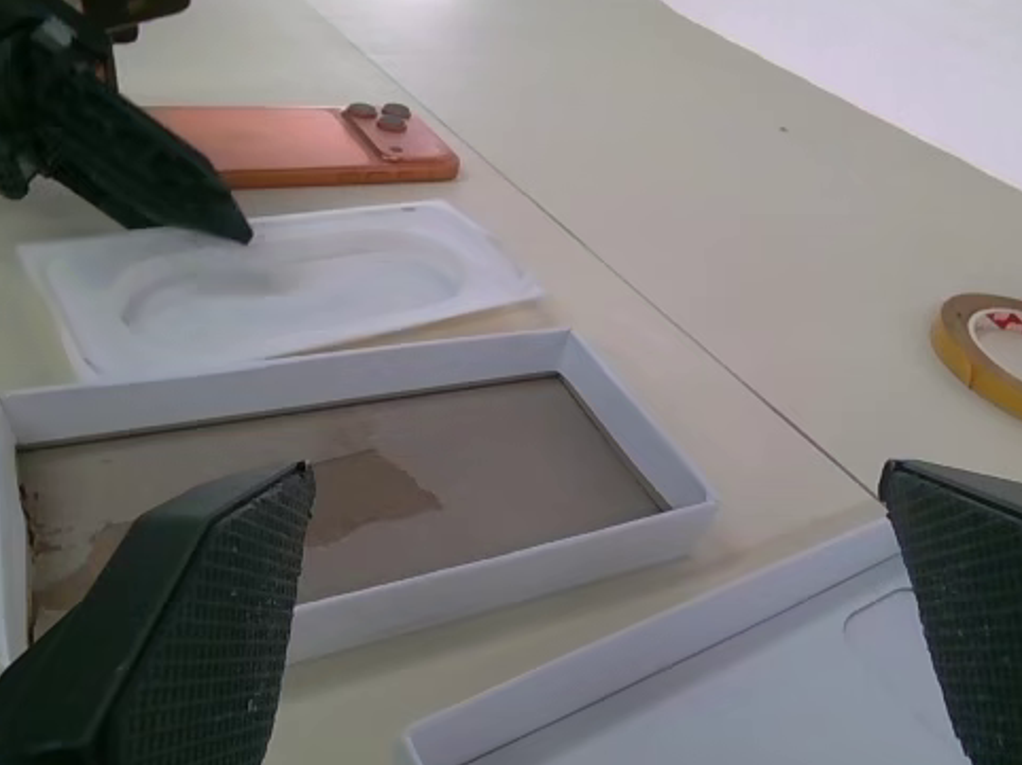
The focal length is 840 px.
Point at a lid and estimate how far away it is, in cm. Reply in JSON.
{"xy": [147, 304], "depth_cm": 29.2}
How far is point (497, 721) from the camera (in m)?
0.19
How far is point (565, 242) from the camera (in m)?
0.41
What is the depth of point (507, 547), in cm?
23.8
